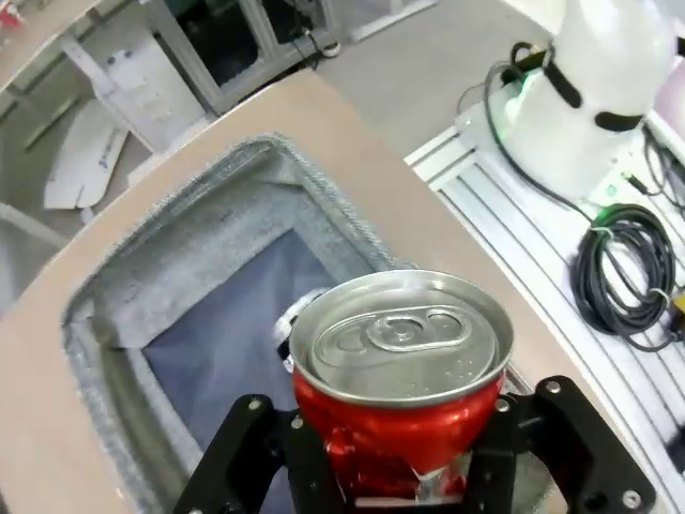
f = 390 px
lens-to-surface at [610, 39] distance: 21 centimetres.
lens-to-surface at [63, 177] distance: 147 centimetres.
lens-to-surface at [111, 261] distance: 25 centimetres.
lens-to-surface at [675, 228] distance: 38 centimetres.
